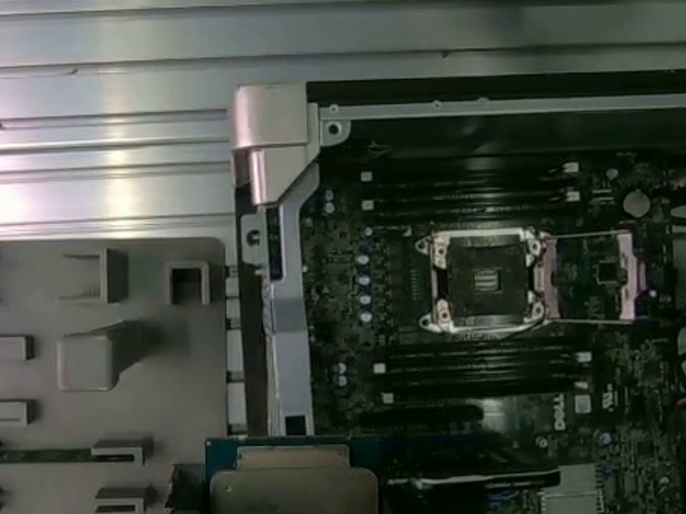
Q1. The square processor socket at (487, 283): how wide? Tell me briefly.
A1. The width of the square processor socket at (487, 283) is 8.1cm.

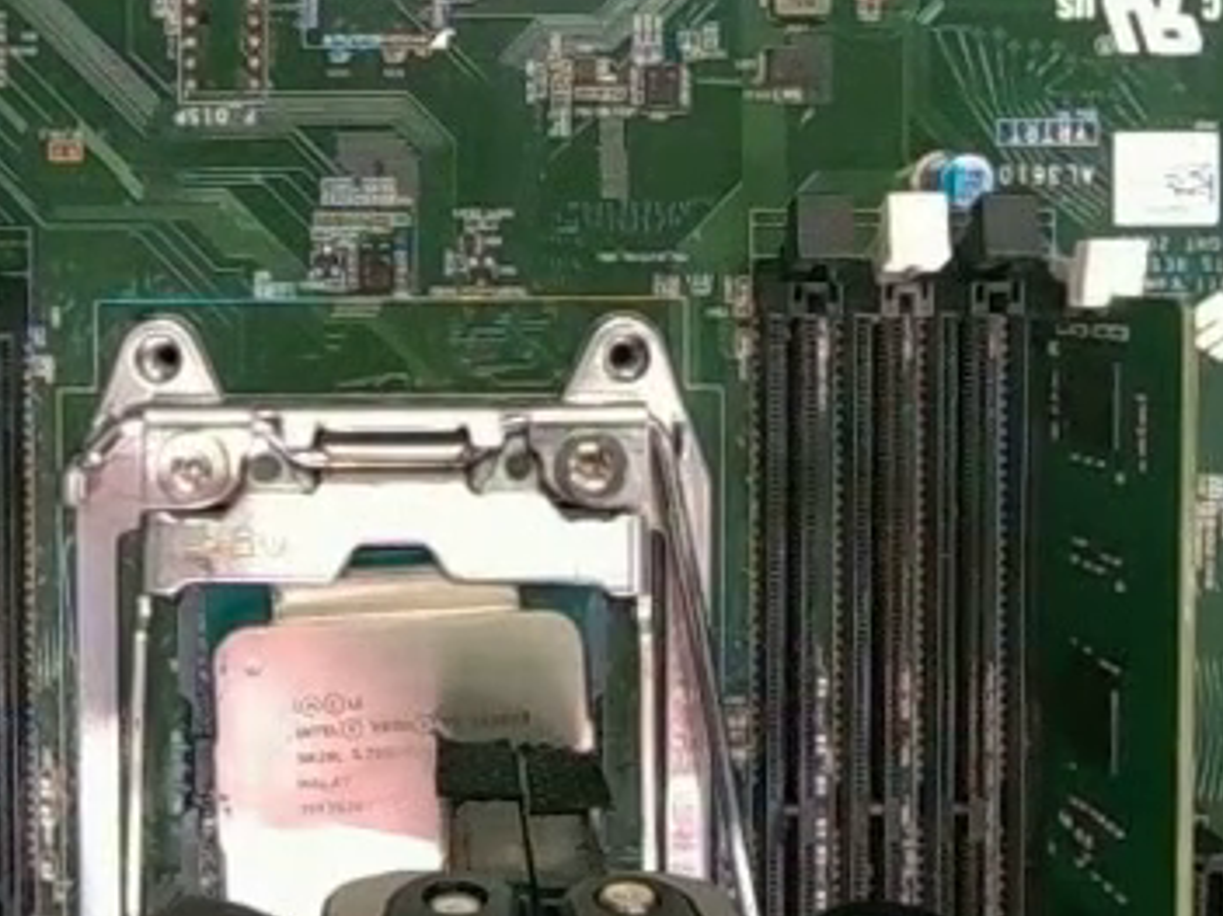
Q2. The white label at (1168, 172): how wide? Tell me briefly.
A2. The width of the white label at (1168, 172) is 1.4cm.

